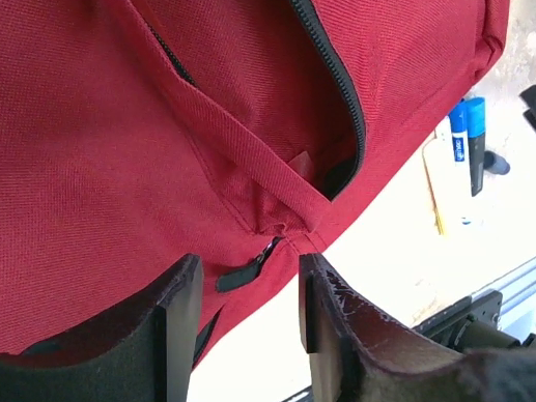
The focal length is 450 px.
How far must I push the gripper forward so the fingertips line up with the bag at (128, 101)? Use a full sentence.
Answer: The forward offset of the bag at (128, 101) from the gripper's fingertips along the approach axis is 0.067 metres.
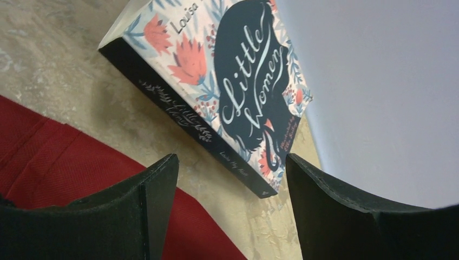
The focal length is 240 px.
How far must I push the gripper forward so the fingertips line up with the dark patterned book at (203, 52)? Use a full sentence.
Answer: The forward offset of the dark patterned book at (203, 52) from the gripper's fingertips along the approach axis is 0.048 metres.
